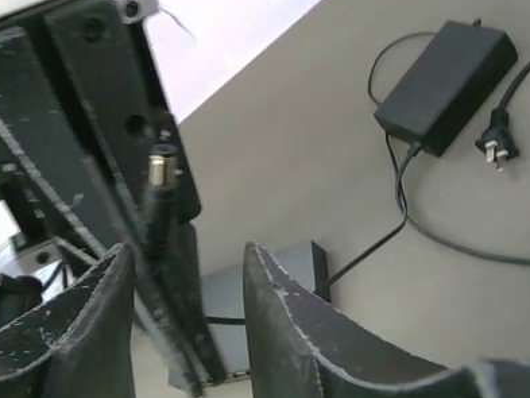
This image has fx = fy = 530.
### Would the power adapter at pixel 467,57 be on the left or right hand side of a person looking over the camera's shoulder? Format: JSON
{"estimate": "right"}

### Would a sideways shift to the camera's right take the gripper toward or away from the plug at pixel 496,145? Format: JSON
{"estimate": "toward"}

